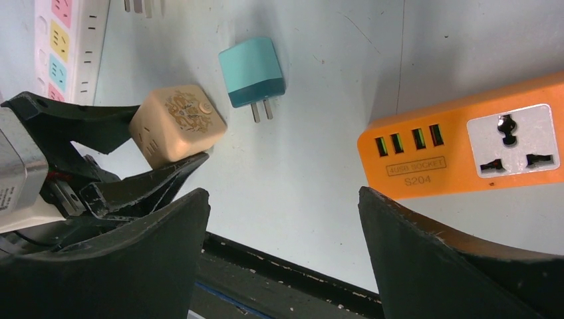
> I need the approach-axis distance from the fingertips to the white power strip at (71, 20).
21.7 cm
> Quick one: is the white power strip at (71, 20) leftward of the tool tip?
yep
